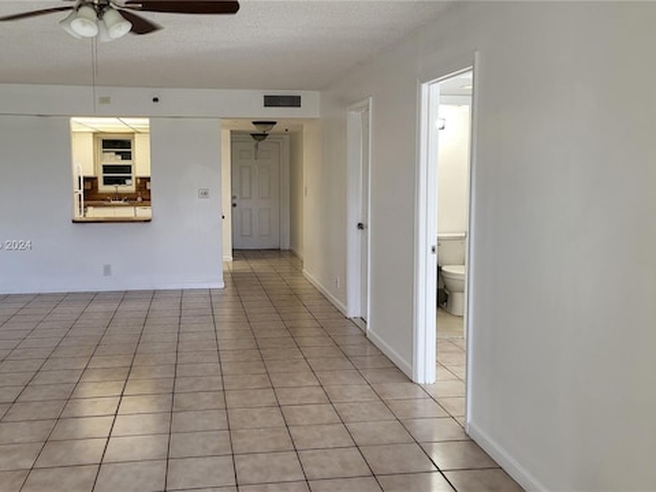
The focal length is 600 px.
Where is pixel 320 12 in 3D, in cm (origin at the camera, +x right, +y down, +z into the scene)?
(-4, -131, 336)

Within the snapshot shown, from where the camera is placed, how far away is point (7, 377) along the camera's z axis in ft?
12.3

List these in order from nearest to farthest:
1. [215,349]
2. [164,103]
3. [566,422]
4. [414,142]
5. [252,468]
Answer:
[566,422]
[252,468]
[414,142]
[215,349]
[164,103]

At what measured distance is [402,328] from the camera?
406 cm

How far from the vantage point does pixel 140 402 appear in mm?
3396

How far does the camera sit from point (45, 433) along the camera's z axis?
295 centimetres

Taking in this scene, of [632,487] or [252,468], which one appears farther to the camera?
[252,468]

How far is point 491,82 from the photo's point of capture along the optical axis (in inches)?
109

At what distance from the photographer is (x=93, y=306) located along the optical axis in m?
5.89

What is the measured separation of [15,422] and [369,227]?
2.79 metres

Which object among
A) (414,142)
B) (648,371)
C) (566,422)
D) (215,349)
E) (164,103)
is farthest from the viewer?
(164,103)

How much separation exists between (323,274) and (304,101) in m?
1.91

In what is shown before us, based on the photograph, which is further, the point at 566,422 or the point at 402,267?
the point at 402,267

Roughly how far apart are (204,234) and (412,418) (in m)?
4.25

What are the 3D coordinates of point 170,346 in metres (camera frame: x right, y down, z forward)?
(-1.21, 0.77, 4.54)

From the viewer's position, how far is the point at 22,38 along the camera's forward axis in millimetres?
3957

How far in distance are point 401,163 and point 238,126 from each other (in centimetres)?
495

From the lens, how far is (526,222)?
2500 millimetres

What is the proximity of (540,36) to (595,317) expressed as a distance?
1097mm

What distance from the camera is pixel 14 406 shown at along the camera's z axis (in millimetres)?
3298

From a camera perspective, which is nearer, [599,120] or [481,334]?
[599,120]

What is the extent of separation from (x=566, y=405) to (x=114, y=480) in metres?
1.86

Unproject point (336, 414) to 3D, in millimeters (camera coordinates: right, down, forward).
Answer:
(46, 921, 3278)
